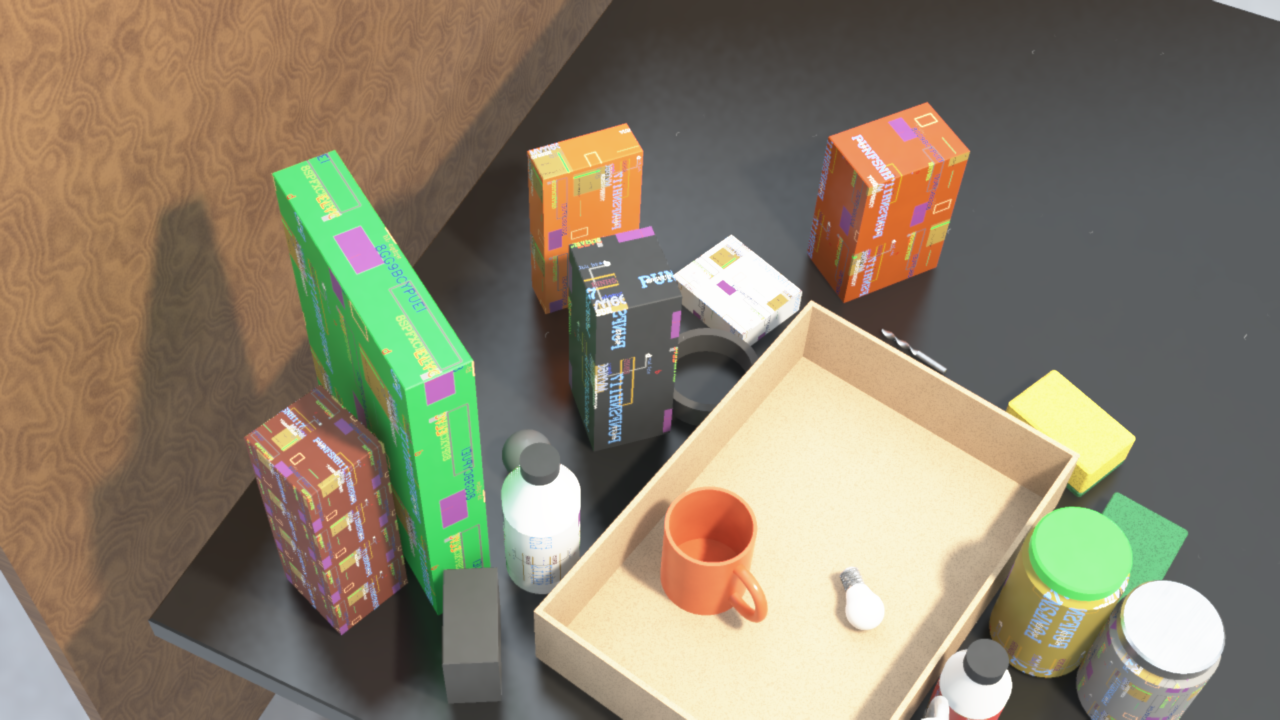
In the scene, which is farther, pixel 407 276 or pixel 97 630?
pixel 97 630

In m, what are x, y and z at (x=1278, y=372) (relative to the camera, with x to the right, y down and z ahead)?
(0.580, 0.011, 1.399)

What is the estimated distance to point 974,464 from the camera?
132.3 centimetres

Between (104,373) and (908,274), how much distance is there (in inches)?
28.36

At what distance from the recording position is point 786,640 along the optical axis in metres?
1.215

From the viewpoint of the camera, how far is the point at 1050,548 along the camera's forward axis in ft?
3.670

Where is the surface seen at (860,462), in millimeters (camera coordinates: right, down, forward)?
(189, 88, 1320)

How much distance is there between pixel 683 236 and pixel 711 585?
40.9 centimetres

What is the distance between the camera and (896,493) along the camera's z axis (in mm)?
1302

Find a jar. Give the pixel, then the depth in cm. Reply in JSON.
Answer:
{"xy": [1061, 591], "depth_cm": 110.7}

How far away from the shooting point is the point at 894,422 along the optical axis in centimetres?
134.6

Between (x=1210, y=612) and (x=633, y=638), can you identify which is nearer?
(x=1210, y=612)

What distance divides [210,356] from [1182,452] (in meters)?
0.870

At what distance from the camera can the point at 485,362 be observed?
54.08 inches

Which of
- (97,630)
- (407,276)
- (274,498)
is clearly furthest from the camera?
(97,630)

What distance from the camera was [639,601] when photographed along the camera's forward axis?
1.232 meters

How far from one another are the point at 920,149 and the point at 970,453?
26.7cm

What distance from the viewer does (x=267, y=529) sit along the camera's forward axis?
1.263 metres
